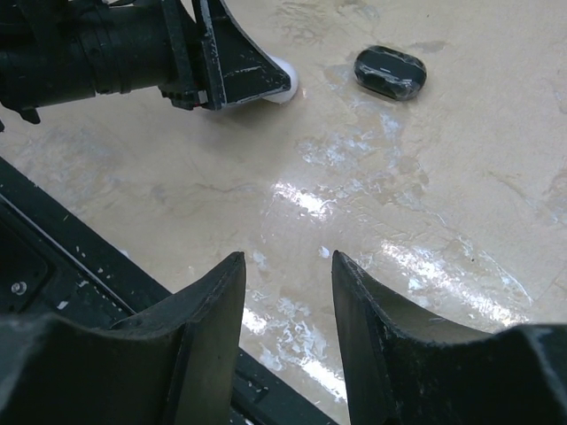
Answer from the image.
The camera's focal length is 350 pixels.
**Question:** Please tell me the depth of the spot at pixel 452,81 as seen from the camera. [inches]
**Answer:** 12.4 inches from the camera.

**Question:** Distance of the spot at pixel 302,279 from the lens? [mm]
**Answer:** Its depth is about 300 millimetres.

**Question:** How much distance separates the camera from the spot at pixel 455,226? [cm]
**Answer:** Around 28.2 centimetres.

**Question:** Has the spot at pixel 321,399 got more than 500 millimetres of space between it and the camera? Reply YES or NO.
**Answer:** NO

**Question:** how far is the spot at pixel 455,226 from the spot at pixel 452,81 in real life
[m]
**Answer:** My estimate is 0.136 metres.

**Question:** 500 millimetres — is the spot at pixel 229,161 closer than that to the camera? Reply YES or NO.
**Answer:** YES

